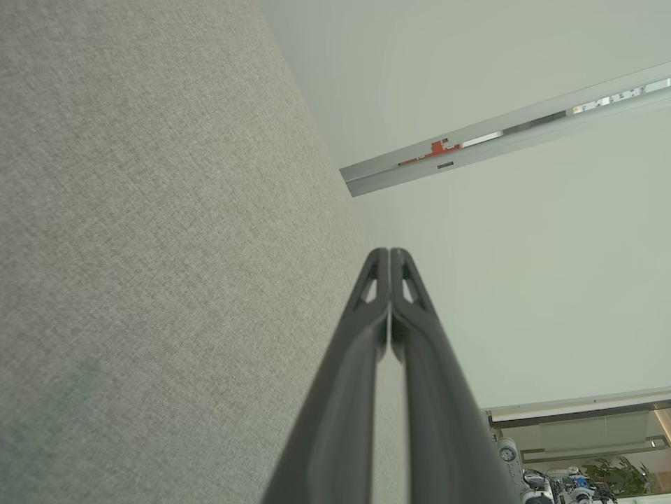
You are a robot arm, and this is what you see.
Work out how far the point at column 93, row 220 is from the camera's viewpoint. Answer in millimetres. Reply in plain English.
In camera coordinates, the point at column 93, row 220 has a depth of 163 mm.

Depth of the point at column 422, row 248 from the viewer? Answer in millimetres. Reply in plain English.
The point at column 422, row 248 has a depth from the camera of 859 mm.

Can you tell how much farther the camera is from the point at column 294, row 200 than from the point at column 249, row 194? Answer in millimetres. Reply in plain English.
The depth gap between the point at column 249, row 194 and the farther point at column 294, row 200 is 56 mm.

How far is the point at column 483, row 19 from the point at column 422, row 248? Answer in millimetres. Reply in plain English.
The 3D distance between the point at column 483, row 19 and the point at column 422, row 248 comes to 508 mm.

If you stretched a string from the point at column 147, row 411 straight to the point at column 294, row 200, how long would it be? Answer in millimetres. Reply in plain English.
The real-world distance between the point at column 147, row 411 and the point at column 294, row 200 is approximately 197 mm.

